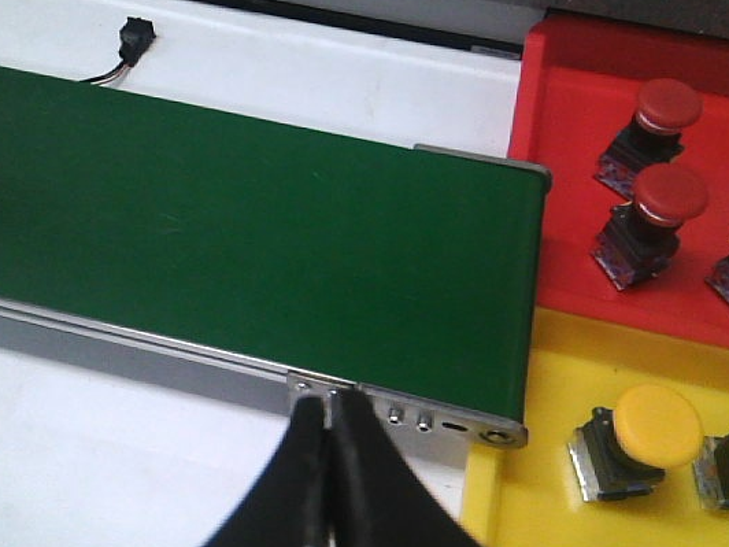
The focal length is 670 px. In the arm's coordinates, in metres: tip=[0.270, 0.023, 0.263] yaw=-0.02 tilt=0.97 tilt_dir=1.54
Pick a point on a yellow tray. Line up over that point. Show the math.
Yellow tray: pixel (525, 510)
Spot straight below the gripper: below the image
Gap right in the image ≈ 0.098 m
Gap up in the image ≈ 0.056 m
Image right, in the arm's axes = (cos(yaw), sin(yaw)) = (cos(-0.02), sin(-0.02)) = (1.000, -0.020)
Image up, in the arm's axes = (-sin(yaw), cos(yaw)) = (0.020, 1.000)
Move = gap right · image right + gap up · image up = 0.098 · (1.000, -0.020) + 0.056 · (0.020, 1.000) = (0.099, 0.054) m
Goal = tip + move = (0.270, 0.023) + (0.099, 0.054) = (0.369, 0.077) m
Length of the move = √(0.099² + 0.054²) = 0.113 m
Lined up already (within 0.02 m)? 0.113 ≥ 0.02, so no
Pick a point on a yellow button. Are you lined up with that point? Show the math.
Yellow button: pixel (658, 429)
Spot straight below the gripper: below the image
Gap right in the image ≈ 0.139 m
Gap up in the image ≈ 0.069 m
Image right, in the arm's axes = (cos(yaw), sin(yaw)) = (cos(-0.02), sin(-0.02)) = (1.000, -0.020)
Image up, in the arm's axes = (-sin(yaw), cos(yaw)) = (0.020, 1.000)
Move = gap right · image right + gap up · image up = 0.139 · (1.000, -0.020) + 0.069 · (0.020, 1.000) = (0.140, 0.066) m
Goal = tip + move = (0.270, 0.023) + (0.140, 0.066) = (0.410, 0.089) m
Length of the move = √(0.140² + 0.066²) = 0.155 m
Lined up (within 0.02 m)? 0.155 ≥ 0.02, so no
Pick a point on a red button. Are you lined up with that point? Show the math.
Red button: pixel (668, 103)
Spot straight below the gripper: below the image
Gap right in the image ≈ 0.197 m
Gap up in the image ≈ 0.262 m
Image right, in the arm's axes = (cos(yaw), sin(yaw)) = (cos(-0.02), sin(-0.02)) = (1.000, -0.020)
Image up, in the arm's axes = (-sin(yaw), cos(yaw)) = (0.020, 1.000)
Move = gap right · image right + gap up · image up = 0.197 · (1.000, -0.020) + 0.262 · (0.020, 1.000) = (0.202, 0.258) m
Goal = tip + move = (0.270, 0.023) + (0.202, 0.258) = (0.472, 0.281) m
Length of the move = √(0.202² + 0.258²) = 0.328 m
Lined up (within 0.02 m)? 0.328 ≥ 0.02, so no
